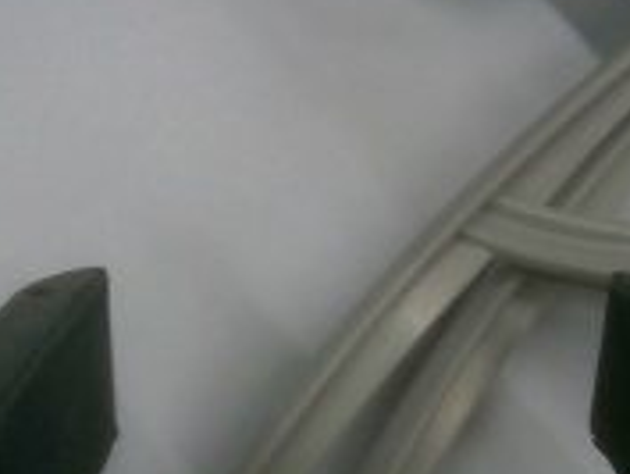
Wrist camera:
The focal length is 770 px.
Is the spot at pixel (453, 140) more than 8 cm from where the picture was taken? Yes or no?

Yes.

